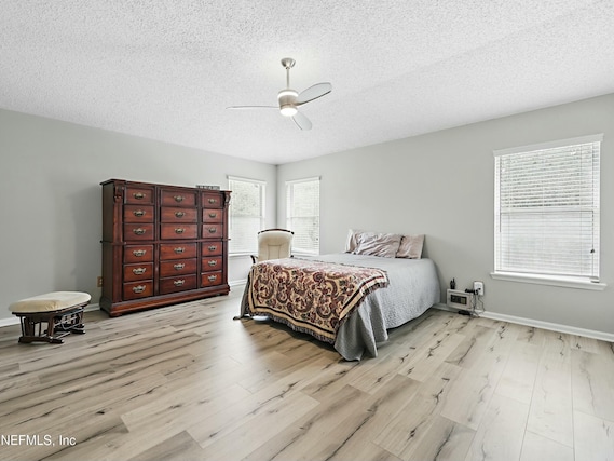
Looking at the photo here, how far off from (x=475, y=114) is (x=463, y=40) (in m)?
1.67

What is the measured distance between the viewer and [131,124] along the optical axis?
3874mm

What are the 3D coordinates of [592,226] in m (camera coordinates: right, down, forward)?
(2.95, -0.05, 3.11)

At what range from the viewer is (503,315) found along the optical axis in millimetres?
3590

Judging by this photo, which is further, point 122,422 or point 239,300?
point 239,300

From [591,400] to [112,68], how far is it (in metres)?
4.35

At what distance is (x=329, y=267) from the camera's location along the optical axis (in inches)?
125

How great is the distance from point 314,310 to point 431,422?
4.52 feet

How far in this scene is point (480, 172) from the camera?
3780 millimetres

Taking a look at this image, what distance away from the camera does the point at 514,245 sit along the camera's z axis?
3609 mm

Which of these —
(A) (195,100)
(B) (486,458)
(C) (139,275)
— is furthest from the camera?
(C) (139,275)

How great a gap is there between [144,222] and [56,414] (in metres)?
2.56

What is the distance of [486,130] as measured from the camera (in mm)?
3748

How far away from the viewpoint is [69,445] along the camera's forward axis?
150 centimetres

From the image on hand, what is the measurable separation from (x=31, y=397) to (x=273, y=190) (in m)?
4.94

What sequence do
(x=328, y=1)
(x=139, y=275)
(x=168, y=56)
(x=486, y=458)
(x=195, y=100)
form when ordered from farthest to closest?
1. (x=139, y=275)
2. (x=195, y=100)
3. (x=168, y=56)
4. (x=328, y=1)
5. (x=486, y=458)

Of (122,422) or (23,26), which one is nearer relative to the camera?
(122,422)

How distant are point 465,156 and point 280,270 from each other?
9.26 feet

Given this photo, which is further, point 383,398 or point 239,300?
point 239,300

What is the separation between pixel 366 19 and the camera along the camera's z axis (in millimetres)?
1963

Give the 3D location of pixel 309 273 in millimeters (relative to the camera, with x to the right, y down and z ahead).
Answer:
(19, 437, 3014)

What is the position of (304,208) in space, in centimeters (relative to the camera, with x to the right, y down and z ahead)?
(-5, -43, 594)

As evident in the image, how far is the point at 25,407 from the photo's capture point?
1797 mm
